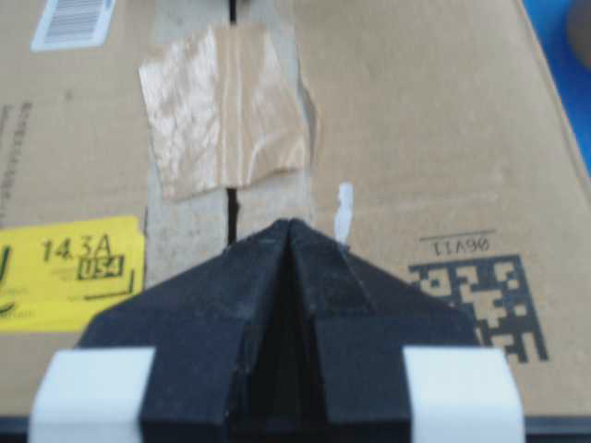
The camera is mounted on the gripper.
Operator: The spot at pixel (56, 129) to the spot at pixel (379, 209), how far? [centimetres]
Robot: 10.9cm
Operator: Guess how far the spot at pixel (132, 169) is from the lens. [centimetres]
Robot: 18.1cm
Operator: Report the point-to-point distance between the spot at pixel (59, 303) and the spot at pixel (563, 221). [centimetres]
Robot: 14.1cm
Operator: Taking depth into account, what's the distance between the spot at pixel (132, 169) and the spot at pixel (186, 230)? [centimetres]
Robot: 2.9cm
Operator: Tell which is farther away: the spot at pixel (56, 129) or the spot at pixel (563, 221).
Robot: the spot at pixel (56, 129)
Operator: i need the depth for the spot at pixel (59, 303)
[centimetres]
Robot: 16.4cm
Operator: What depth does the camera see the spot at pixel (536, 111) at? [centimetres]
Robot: 17.6cm
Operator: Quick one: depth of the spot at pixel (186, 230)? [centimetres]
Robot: 17.0cm
